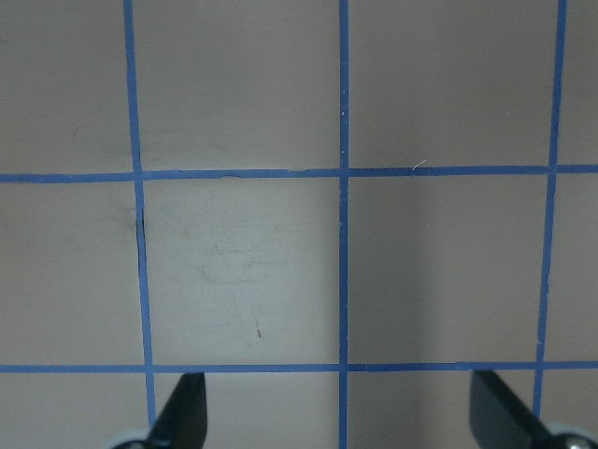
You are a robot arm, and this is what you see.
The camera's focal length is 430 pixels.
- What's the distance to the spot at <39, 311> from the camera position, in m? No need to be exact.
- 0.53 m
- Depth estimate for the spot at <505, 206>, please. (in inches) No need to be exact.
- 20 in
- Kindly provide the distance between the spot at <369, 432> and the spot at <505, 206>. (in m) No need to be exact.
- 0.32 m
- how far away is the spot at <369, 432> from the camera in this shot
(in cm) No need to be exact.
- 54 cm
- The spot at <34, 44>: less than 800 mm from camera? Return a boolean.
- true
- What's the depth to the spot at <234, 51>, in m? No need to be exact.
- 0.49 m
